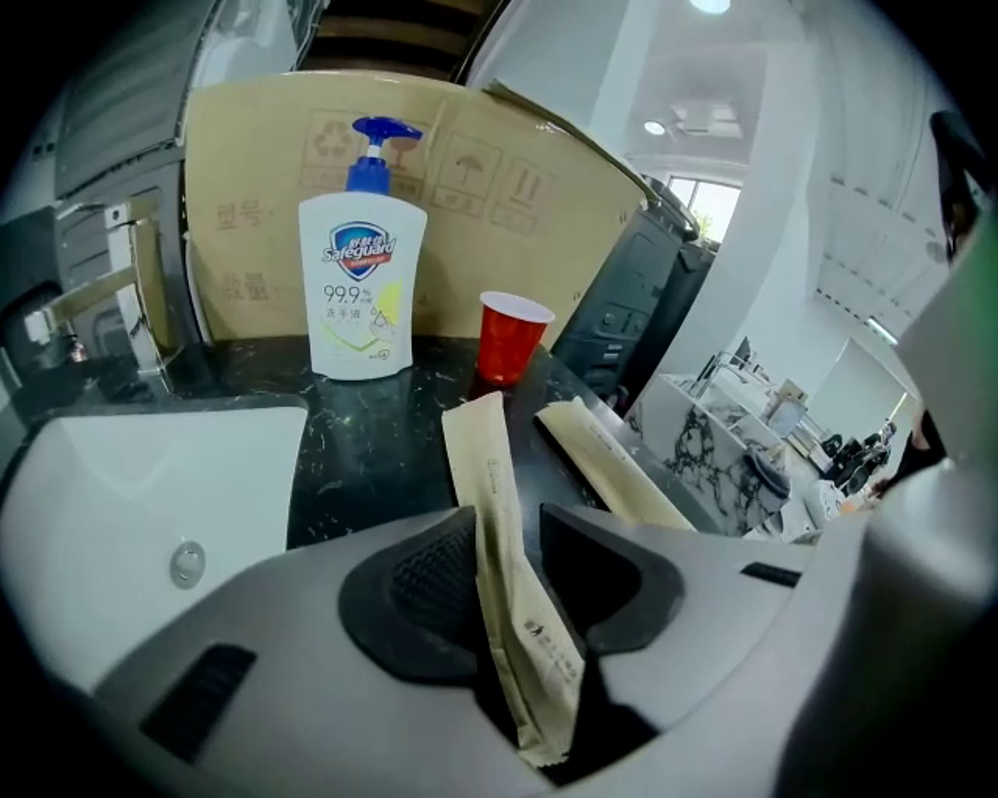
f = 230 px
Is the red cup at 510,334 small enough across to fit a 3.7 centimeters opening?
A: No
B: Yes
A: No
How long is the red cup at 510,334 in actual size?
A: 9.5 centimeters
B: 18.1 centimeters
A: 9.5 centimeters
